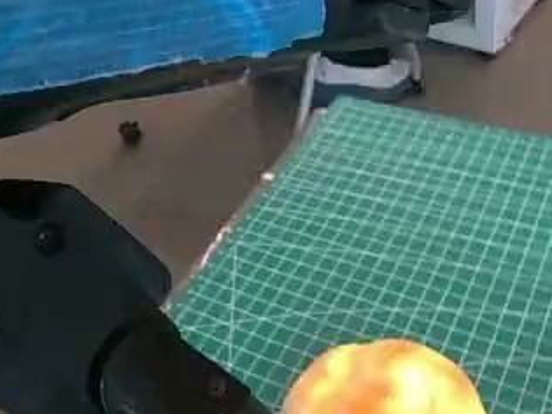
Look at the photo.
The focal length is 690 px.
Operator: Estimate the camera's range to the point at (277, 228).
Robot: Roughly 39 centimetres.
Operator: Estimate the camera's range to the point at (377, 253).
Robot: Roughly 36 centimetres.
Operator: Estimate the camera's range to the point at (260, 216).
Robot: Roughly 40 centimetres.
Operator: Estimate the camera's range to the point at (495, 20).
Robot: Roughly 161 centimetres.
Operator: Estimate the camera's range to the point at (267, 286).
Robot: Roughly 36 centimetres.
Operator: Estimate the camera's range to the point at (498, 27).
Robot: Roughly 163 centimetres.
